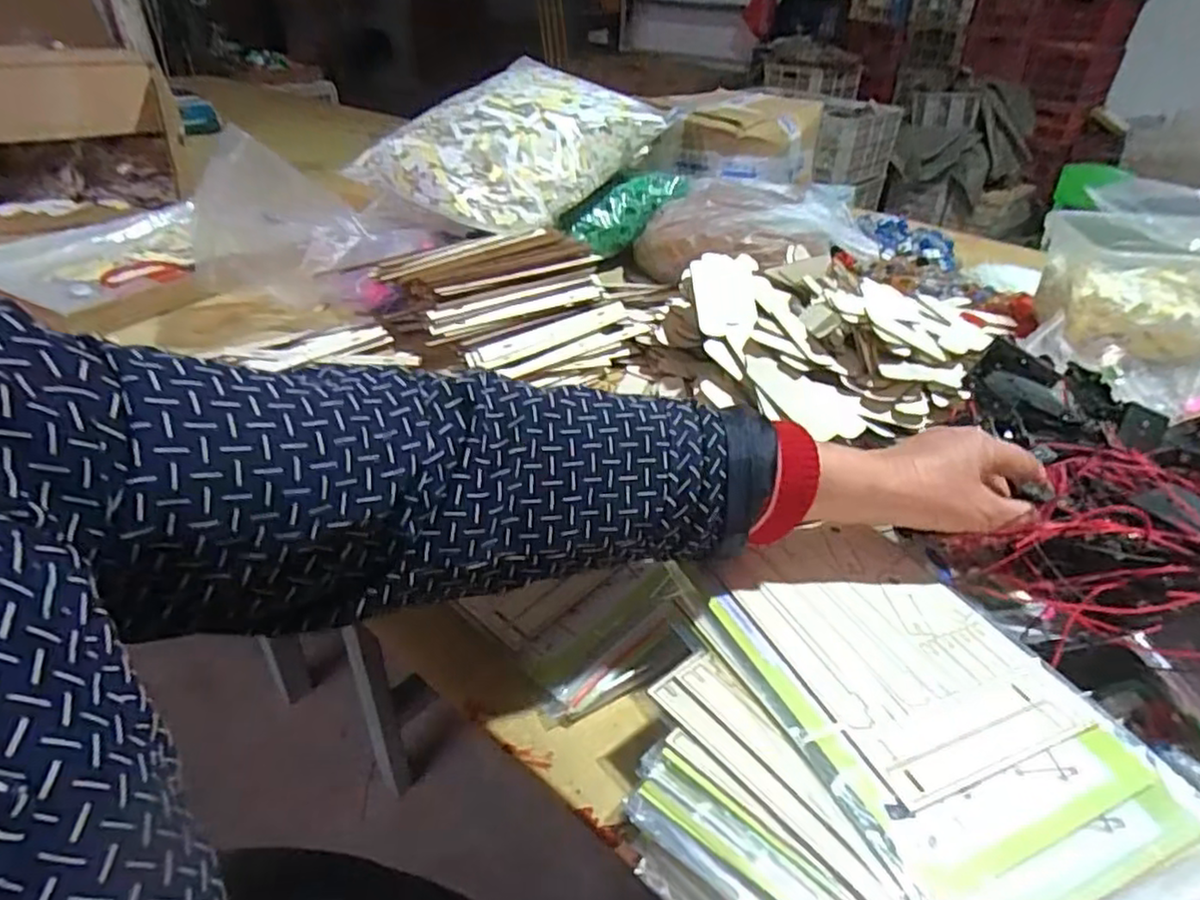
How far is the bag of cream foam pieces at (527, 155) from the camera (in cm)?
89.0
